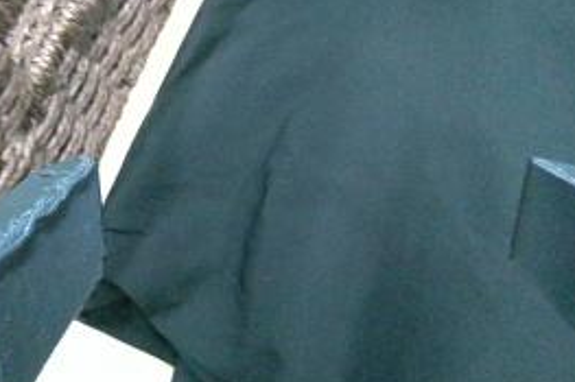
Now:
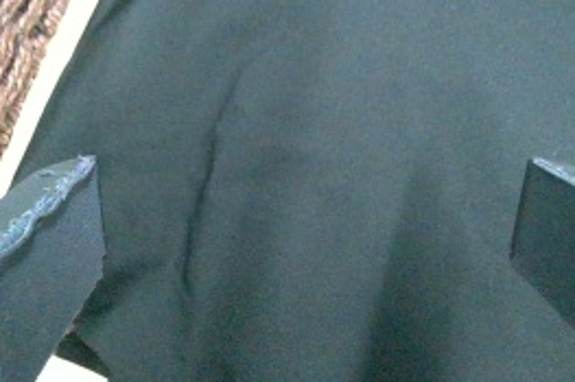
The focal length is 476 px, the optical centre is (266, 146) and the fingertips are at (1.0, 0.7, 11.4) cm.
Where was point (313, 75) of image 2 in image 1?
[348, 120]
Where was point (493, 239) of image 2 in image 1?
[494, 255]
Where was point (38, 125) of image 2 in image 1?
[125, 159]
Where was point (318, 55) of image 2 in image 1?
[352, 104]
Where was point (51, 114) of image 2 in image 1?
[136, 150]
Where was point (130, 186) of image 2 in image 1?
[198, 208]
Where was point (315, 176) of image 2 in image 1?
[348, 201]
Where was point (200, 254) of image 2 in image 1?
[254, 261]
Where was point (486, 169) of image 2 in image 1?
[489, 198]
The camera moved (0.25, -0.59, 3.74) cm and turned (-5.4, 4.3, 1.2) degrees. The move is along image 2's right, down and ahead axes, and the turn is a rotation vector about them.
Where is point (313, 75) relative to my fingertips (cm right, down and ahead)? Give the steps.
Same point in image 1: (348, 120)
Lens distortion: small
Without the rotation = (348, 120) rotated by (5.4, -4.3, -1.2) degrees = (311, 74)
Disparity in x = 311 - 313 = -2 px, too small to triangulate
Estimated depth ≈ 15.3 cm
Right of the camera = (x - centre x) · depth / focal length = (313 - 266) · 15.3 / 476 = 1.5 cm
Down from the camera = (y - centre y) · depth / focal length = (75 - 146) · 15.3 / 476 = -2.3 cm
Offset = (right, down, depth) - fingertips = (1.5, -2.3, 15.3) - (1.0, 0.7, 11.4) = (0.5, -3.0, 3.9) cm
Between the fingers? no
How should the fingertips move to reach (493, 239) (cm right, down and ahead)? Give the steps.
Same point in image 1: (494, 255)
Lens distortion: small
Without the rotation = (494, 255) rotated by (5.4, -4.3, -1.2) degrees = (450, 202)
Disparity in x = 450 - 493 = -43 px
Pixels from centre = 450 - 266 = 184 px
Depth = (focal length · move right - pixels from centre · move ahead) / disparity = (476 · 0.25 - 184 · 3.74) / (-43) = (119 - 688.16) / (-43) = -569.16 / (-43) = 13.2 cm
Right of the camera = (x - centre x) · depth / focal length = (493 - 266) · 13.2 / 476 = 6.3 cm
Down from the camera = (y - centre y) · depth / focal length = (239 - 146) · 13.2 / 476 = 2.6 cm
Offset = (right, down, depth) - fingertips = (6.3, 2.6, 13.2) - (1.0, 0.7, 11.4) = (5.3, 1.9, 1.8) cm
Between the fingers? no
